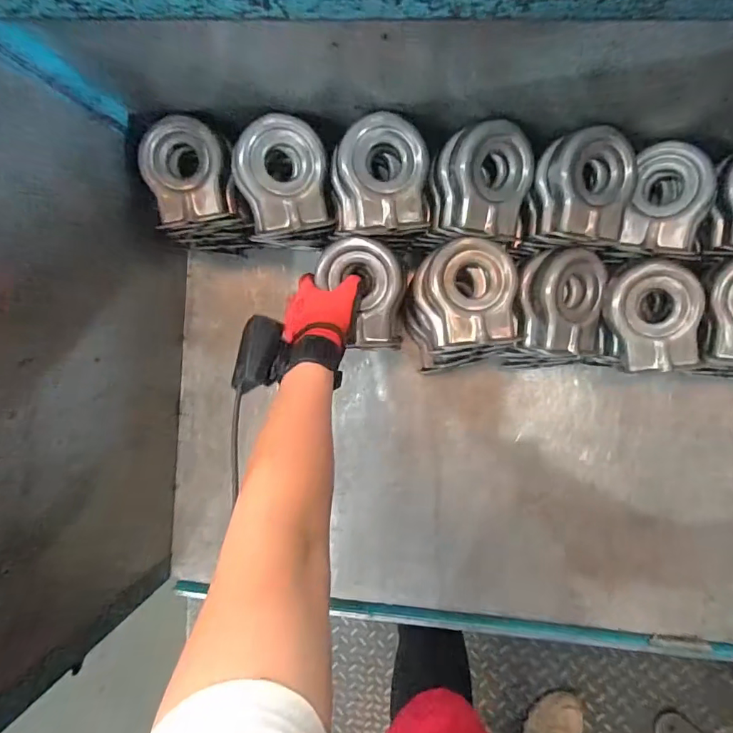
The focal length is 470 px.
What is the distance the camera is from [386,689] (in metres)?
0.619

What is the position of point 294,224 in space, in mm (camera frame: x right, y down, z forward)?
(-79, -163, 528)

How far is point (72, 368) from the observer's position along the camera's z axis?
0.528m

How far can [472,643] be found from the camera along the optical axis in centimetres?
102.5

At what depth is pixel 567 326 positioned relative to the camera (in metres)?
0.528

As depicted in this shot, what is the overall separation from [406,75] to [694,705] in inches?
48.74

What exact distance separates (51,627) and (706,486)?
799mm

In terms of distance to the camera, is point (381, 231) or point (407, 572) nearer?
point (381, 231)

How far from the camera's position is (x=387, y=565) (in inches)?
26.93

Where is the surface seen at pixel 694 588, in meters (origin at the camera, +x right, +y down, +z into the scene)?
(0.450, 0.302, 0.635)

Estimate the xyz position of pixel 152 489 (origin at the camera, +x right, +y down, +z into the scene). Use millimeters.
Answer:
(-284, 162, 654)

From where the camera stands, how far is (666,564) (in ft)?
2.103

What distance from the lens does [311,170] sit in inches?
20.50

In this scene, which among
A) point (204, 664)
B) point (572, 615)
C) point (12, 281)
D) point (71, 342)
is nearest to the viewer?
point (204, 664)

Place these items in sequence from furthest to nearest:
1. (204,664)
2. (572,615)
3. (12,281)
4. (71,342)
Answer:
(572,615)
(71,342)
(12,281)
(204,664)

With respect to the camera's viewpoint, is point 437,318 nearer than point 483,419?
Yes

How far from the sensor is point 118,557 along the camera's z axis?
599mm

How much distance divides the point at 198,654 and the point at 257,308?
535mm

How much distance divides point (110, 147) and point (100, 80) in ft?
0.227

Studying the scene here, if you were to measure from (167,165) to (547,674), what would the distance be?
1147 mm

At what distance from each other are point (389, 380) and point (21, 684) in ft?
1.639

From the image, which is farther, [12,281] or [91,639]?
[91,639]

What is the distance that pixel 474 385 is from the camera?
2.152 ft
